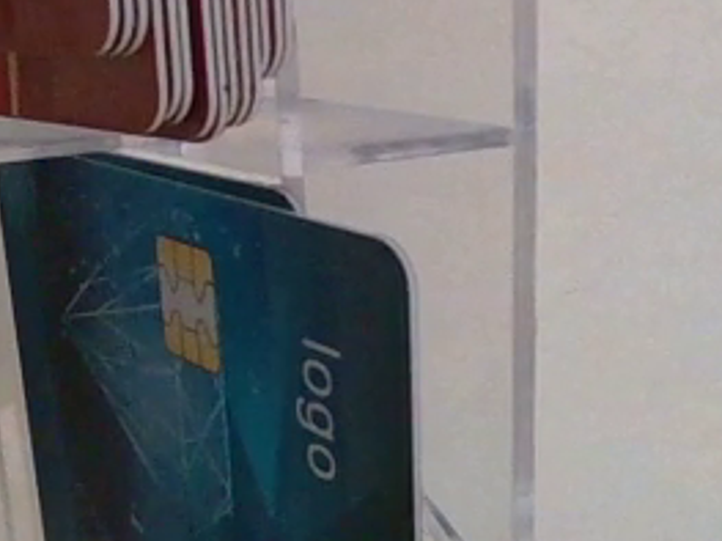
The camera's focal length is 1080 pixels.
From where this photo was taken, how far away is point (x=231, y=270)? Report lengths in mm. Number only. 89
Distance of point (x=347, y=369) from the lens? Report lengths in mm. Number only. 81
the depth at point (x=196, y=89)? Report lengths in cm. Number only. 8
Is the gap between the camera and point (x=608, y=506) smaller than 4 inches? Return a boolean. false
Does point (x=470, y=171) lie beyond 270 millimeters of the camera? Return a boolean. false
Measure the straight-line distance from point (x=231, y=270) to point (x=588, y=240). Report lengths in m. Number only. 0.15
